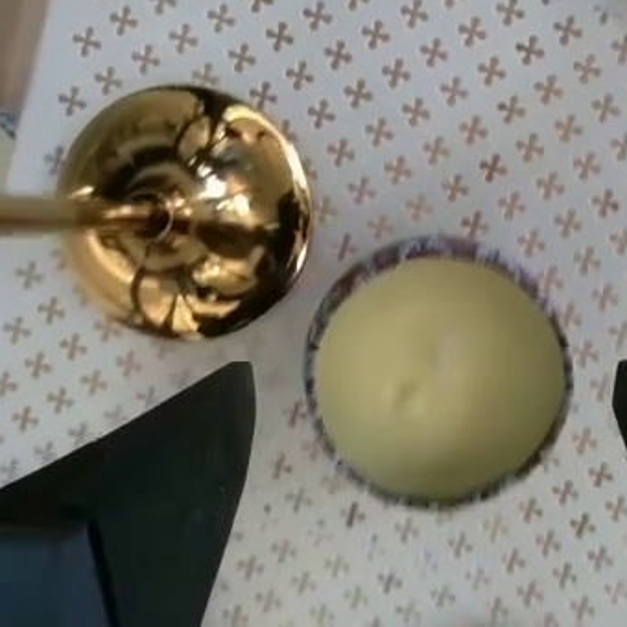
If you kept only the pixel columns with index above width / 2, would the part of the brass holder near (181, 203) still be visible?
(A) no
(B) yes

(A) no

Would cropping away the right half of the photo leave the round patterned candle jar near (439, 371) in it?
(A) no
(B) yes

(A) no

